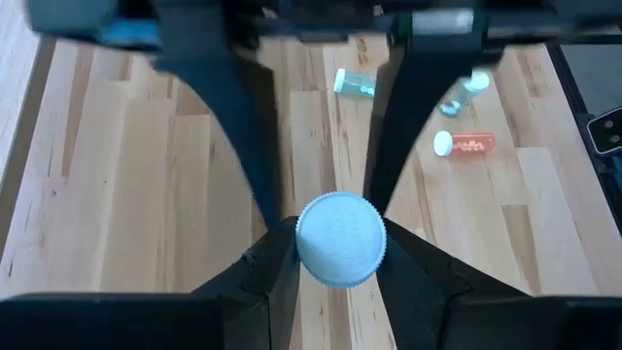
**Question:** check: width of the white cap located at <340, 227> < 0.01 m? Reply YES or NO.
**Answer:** NO

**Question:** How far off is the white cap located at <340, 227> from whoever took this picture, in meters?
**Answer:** The range from the camera to the white cap located at <340, 227> is 0.086 m.

